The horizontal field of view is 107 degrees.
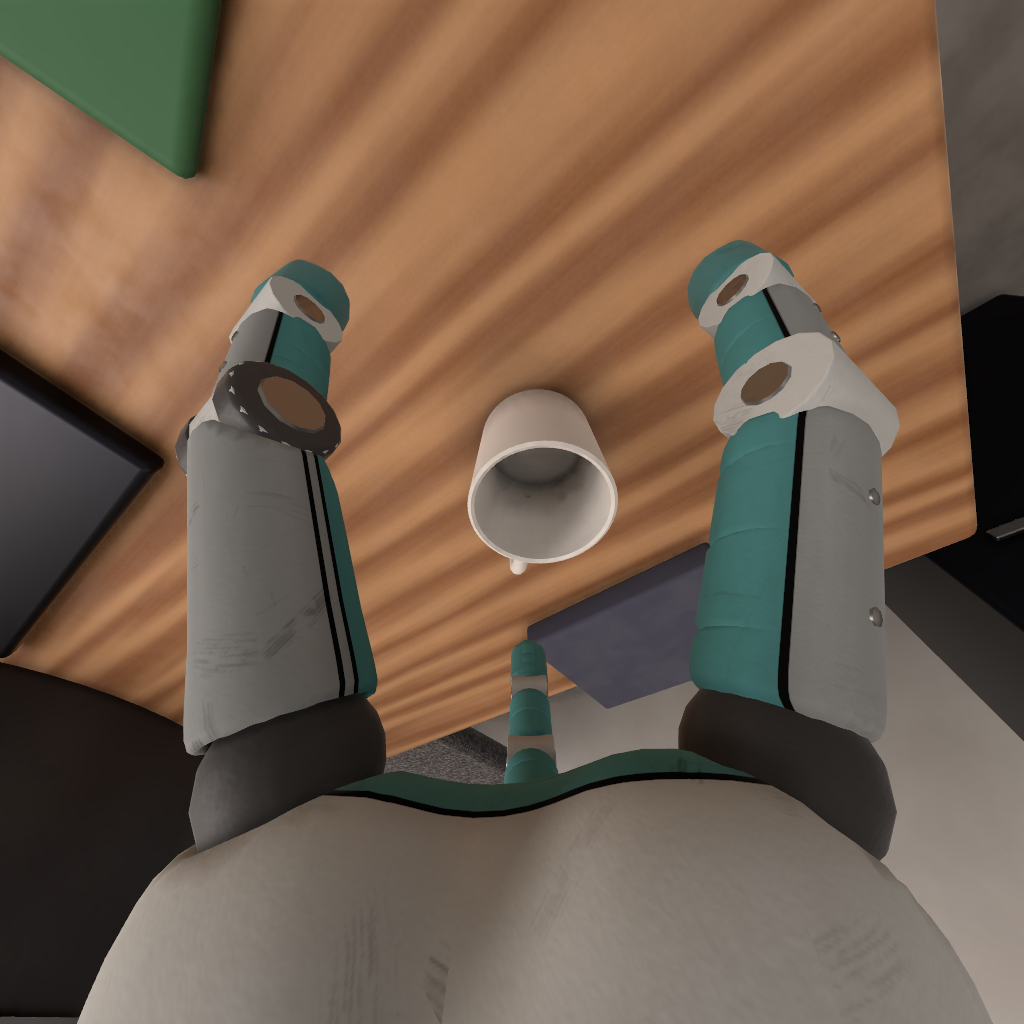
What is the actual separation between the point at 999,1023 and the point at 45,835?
66.87 inches

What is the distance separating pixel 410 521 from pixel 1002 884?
5.062ft

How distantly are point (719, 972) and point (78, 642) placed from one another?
73.2 cm

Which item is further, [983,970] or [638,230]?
[983,970]

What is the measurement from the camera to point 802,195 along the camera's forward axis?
0.211 m

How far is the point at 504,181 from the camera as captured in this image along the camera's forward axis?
8.21 inches

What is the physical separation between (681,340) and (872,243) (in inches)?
4.46

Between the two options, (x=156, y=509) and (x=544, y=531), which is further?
(x=156, y=509)

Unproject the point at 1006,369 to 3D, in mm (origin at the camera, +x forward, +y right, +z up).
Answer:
(754, 1002, 289)

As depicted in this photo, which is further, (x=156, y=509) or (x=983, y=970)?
(x=983, y=970)

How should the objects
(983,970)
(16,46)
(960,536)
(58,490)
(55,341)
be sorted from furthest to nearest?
(983,970) > (960,536) > (58,490) > (55,341) > (16,46)

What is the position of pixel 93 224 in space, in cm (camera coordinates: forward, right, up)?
(22.2, -24.9, 17.1)

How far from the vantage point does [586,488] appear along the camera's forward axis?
0.900 ft

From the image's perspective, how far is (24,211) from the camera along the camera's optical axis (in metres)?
0.219

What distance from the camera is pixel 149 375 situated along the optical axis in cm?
27.4

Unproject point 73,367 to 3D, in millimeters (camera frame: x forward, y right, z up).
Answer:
(271, -319, 105)

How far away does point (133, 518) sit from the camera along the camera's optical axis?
1.158 feet

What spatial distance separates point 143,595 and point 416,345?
0.435 metres

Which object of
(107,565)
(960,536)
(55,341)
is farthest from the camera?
(107,565)

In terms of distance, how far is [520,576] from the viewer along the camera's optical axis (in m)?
0.393

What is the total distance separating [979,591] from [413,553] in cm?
84.7

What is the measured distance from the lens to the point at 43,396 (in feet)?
0.872

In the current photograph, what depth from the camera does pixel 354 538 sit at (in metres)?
0.365
